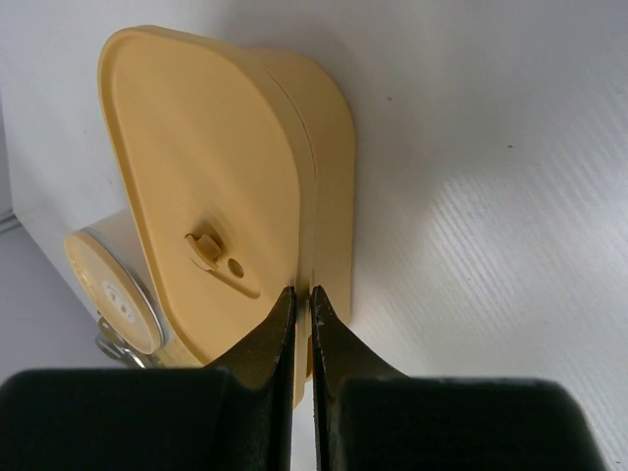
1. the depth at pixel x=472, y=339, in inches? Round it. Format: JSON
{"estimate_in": 7}
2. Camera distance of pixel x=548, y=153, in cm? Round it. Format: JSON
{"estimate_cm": 13}
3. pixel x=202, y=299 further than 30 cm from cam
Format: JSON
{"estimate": false}
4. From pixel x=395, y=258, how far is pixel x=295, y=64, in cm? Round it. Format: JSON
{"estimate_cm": 10}
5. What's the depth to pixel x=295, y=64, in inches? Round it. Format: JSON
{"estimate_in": 6}
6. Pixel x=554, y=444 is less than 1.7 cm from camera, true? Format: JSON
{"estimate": false}
